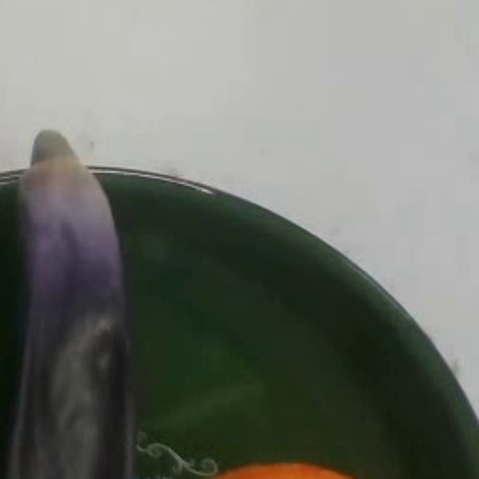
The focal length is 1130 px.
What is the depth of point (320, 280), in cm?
36.7
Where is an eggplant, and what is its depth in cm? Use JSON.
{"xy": [68, 470], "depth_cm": 29.2}
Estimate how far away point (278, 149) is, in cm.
43.6
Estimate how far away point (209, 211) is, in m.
0.368
